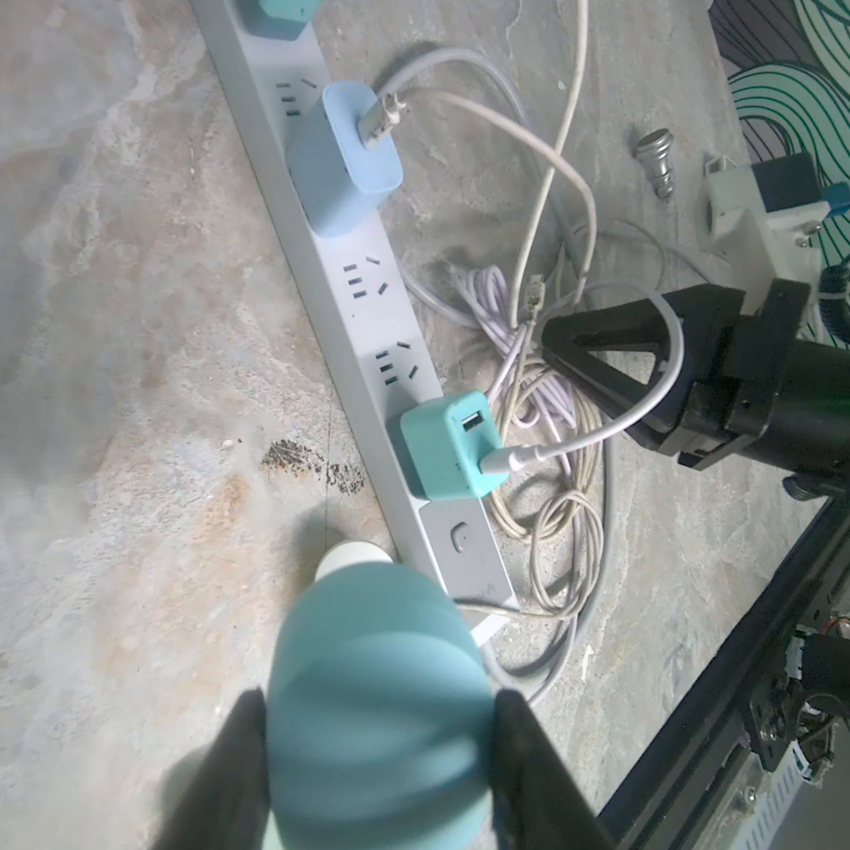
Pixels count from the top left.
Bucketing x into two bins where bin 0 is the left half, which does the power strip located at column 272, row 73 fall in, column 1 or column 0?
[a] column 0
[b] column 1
[a] column 0
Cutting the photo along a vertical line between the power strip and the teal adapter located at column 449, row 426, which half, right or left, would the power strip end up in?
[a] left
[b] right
[a] left
